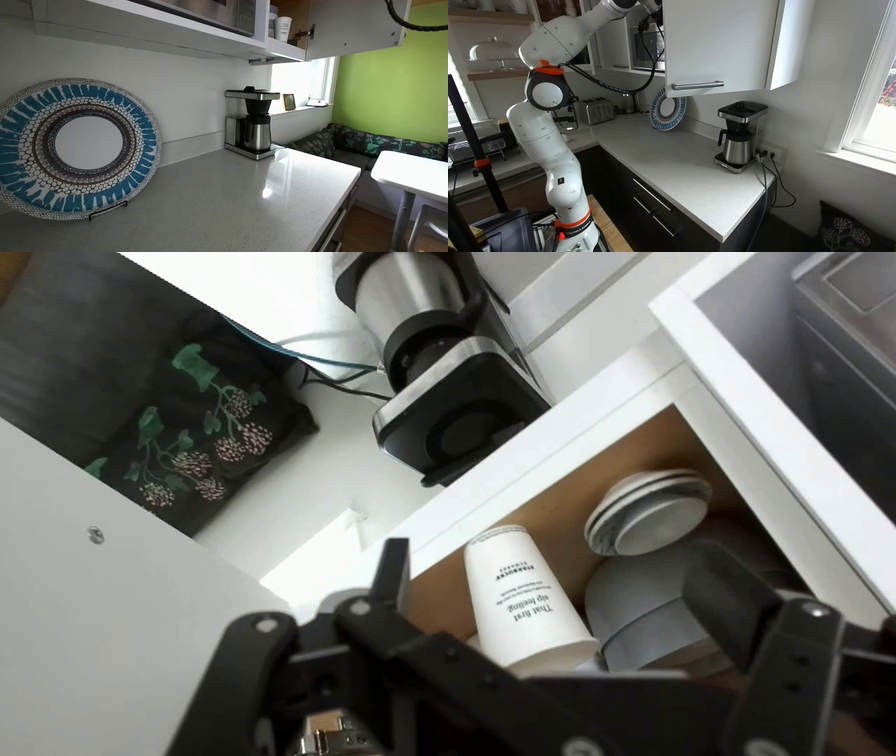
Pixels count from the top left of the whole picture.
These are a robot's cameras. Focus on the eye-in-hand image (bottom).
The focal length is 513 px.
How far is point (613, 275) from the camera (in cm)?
79.4
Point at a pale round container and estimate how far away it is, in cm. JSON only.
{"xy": [627, 597], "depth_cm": 42.7}
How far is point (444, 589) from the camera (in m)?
0.42
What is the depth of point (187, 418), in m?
1.19
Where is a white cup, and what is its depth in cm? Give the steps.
Position in the image: (521, 594)
Opposite edges: (478, 633), (558, 582)
Apparent span = sqrt((558 - 478)^2 + (633 - 582)^2) = 95 px
Actual span: about 6.4 cm
Distance from the camera = focal length * actual span / apparent span = 513 * 6.4 / 95 = 34.6 cm
